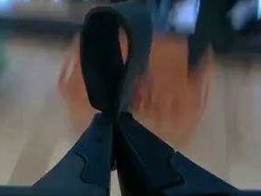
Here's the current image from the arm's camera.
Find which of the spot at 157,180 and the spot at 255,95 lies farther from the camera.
the spot at 255,95
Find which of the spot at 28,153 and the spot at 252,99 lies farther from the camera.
the spot at 252,99
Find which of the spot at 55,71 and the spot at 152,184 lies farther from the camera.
the spot at 55,71
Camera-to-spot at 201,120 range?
45.6 cm
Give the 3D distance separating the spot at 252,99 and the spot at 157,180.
45.7 cm
